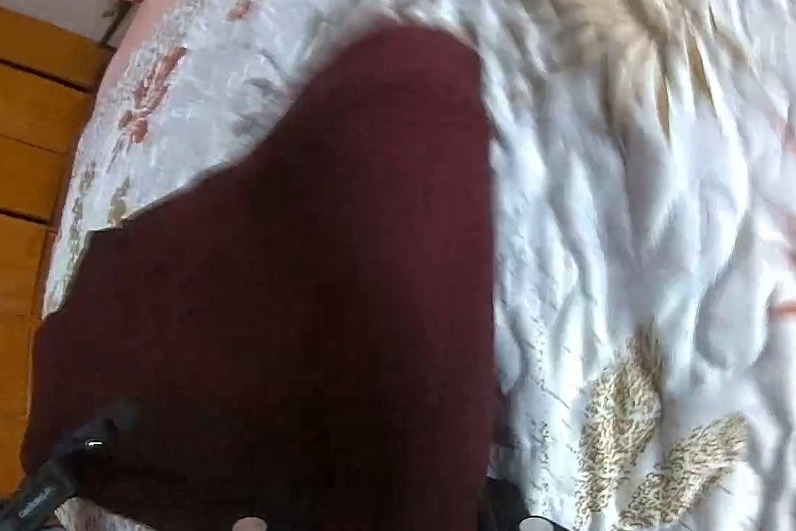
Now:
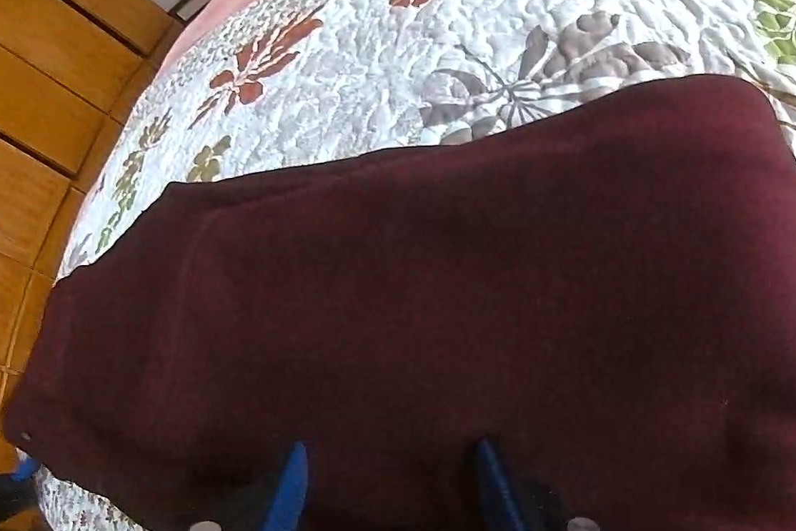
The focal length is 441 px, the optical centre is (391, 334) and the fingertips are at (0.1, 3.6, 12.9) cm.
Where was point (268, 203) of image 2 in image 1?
[139, 241]
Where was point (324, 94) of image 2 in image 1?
[181, 124]
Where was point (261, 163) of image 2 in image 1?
[145, 198]
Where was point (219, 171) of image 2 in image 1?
[125, 209]
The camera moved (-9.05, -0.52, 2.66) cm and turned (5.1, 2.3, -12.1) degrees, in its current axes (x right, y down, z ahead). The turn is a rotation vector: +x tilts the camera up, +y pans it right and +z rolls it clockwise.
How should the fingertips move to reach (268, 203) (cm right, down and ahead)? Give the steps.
Same point in image 1: (139, 241)
Lens distortion: too large to triangulate
Depth ≈ 19.4 cm
Right of the camera ≈ -5.8 cm
Down from the camera ≈ -6.1 cm
From the fingertips = (right, down, depth) - fingertips = (-5.8, -6.1, 19.4) - (0.1, 3.6, 12.9) = (-5.9, -9.7, 6.5) cm
Would the fingertips close on that exact spot? no
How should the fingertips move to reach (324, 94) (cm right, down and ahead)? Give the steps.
Same point in image 1: (181, 124)
Lens distortion: too large to triangulate
Depth ≈ 25.6 cm
Right of the camera ≈ -4.5 cm
Down from the camera ≈ -15.7 cm
From the fingertips = (right, down, depth) - fingertips = (-4.5, -15.7, 25.6) - (0.1, 3.6, 12.9) = (-4.6, -19.3, 12.7) cm
Would the fingertips close on that exact spot? no
